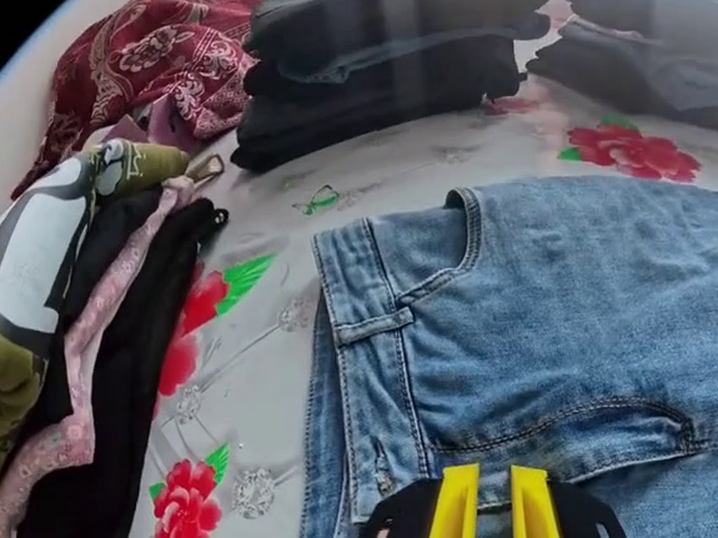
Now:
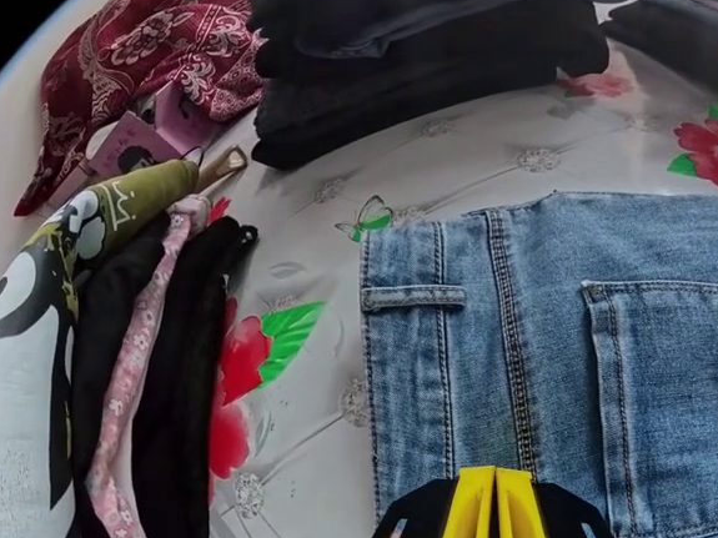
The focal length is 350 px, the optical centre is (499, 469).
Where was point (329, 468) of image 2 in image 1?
[261, 367]
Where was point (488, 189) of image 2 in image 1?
[417, 176]
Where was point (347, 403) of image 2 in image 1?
[283, 317]
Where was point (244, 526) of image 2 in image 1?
[179, 431]
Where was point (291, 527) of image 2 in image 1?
[220, 422]
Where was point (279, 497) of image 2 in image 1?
[214, 399]
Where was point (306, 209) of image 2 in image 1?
[269, 197]
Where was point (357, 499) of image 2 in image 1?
[280, 386]
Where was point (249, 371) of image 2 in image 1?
[207, 308]
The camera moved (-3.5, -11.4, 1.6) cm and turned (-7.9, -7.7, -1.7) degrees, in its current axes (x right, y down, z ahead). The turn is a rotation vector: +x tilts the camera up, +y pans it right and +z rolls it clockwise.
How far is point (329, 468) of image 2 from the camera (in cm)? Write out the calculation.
Match in image 1: (261, 367)
Lens distortion: too large to triangulate
Depth ≈ 21.7 cm
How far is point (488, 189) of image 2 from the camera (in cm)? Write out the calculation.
Match in image 1: (417, 176)
Lens distortion: too large to triangulate
Depth ≈ 22.6 cm
